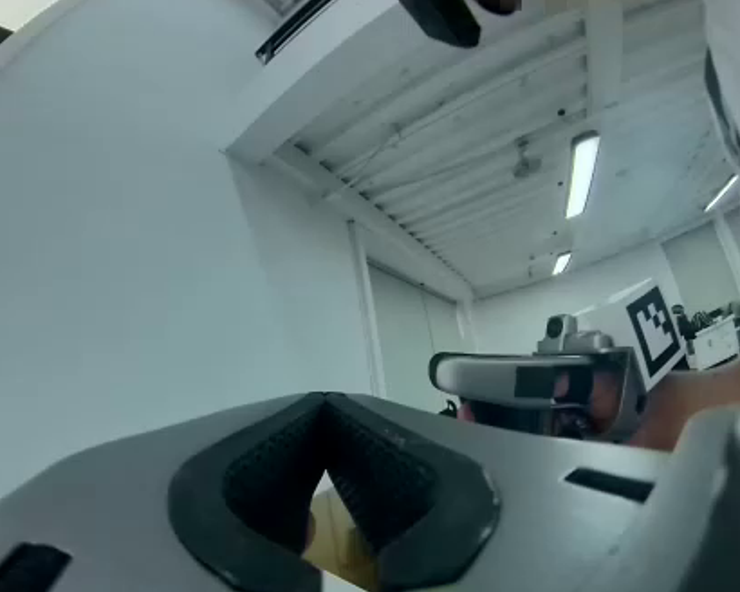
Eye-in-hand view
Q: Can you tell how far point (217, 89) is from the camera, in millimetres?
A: roughly 1096 millimetres
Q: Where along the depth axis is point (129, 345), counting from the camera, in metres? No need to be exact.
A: roughly 0.61 metres
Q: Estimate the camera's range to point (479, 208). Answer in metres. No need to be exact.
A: roughly 2.39 metres
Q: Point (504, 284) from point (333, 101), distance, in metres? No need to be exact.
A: roughly 4.32 metres
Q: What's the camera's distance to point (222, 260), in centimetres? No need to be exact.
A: roughly 97 centimetres
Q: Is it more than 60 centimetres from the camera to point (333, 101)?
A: yes
